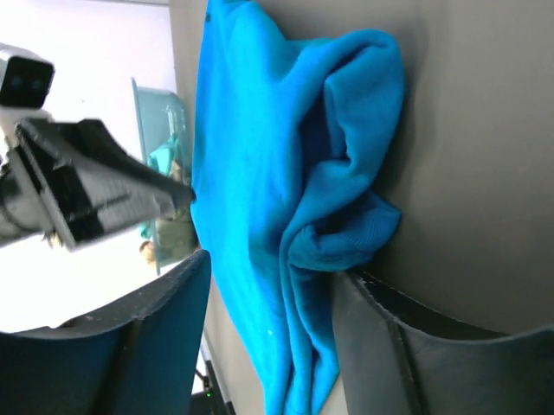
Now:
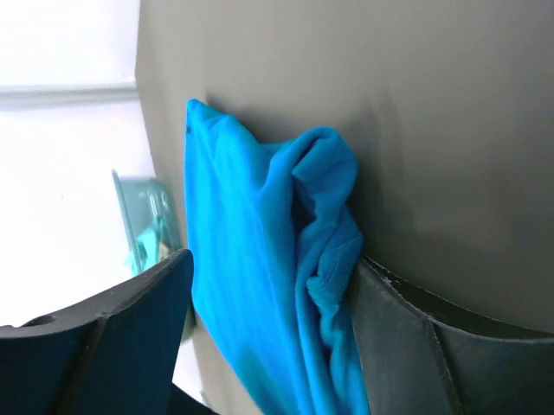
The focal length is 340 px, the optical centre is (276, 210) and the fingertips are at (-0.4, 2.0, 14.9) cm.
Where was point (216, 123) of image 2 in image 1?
[236, 8]
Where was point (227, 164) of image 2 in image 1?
[241, 58]
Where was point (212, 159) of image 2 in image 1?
[226, 52]
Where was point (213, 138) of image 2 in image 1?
[230, 25]
